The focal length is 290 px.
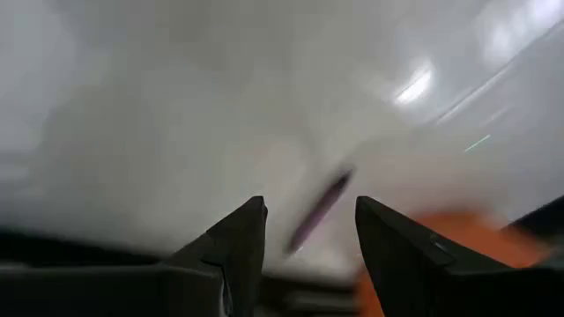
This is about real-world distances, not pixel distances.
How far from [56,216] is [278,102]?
120mm

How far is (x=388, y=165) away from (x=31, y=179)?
17.8cm

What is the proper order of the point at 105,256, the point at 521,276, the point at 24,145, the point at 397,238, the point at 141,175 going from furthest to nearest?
the point at 105,256, the point at 141,175, the point at 24,145, the point at 397,238, the point at 521,276

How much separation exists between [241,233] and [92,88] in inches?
2.86

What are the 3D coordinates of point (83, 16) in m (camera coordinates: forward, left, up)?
(0.080, 0.057, 0.041)

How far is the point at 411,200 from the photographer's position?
21.6cm

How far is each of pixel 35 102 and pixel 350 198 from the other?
0.546ft

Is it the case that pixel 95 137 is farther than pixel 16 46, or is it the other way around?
pixel 95 137

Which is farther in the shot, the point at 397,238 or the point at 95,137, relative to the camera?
the point at 95,137

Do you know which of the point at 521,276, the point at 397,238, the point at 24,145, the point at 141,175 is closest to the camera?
the point at 521,276

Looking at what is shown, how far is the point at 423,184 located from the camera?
202mm

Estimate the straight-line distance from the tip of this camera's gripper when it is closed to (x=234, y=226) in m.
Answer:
0.039

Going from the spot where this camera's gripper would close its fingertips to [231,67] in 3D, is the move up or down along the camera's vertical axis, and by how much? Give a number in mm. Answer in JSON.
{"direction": "up", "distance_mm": 54}

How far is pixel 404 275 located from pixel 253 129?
8.2 centimetres

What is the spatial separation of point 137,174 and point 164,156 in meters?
0.017

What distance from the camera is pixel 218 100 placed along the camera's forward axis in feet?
0.366

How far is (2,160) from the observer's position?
108 millimetres

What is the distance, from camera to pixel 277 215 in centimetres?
18.3

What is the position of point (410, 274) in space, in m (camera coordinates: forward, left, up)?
(0.068, -0.030, -0.027)

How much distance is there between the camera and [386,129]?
0.150 metres

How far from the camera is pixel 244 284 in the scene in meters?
0.074

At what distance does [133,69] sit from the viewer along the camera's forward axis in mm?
94

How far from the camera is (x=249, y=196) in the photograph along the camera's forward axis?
0.528ft

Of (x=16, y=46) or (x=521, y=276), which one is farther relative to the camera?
(x=16, y=46)

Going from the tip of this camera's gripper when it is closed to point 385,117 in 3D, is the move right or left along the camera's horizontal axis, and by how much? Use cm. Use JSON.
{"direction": "right", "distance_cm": 4.1}

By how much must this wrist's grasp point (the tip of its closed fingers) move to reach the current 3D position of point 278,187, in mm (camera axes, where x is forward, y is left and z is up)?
(52, 14, 4)

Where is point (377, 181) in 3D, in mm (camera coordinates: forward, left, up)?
(185, -61, -13)
